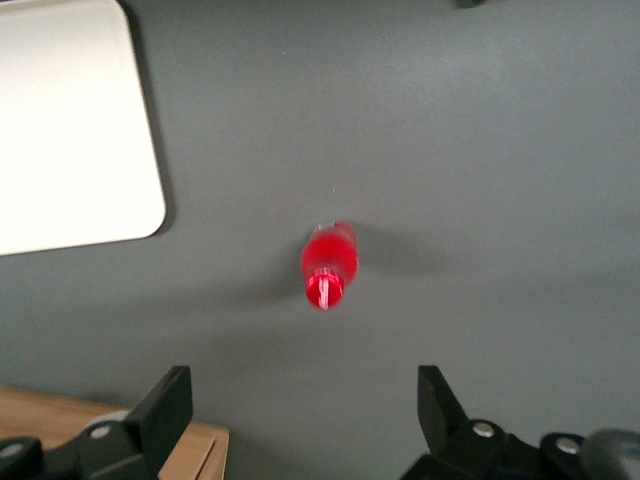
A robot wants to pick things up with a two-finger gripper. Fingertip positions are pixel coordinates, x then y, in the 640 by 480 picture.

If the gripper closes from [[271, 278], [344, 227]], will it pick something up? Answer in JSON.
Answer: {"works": false, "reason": "slips"}

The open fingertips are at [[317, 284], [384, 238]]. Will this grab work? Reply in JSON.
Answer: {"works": false, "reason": "finger_hits_object"}

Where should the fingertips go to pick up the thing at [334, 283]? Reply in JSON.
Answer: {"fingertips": [[282, 264], [375, 274]]}

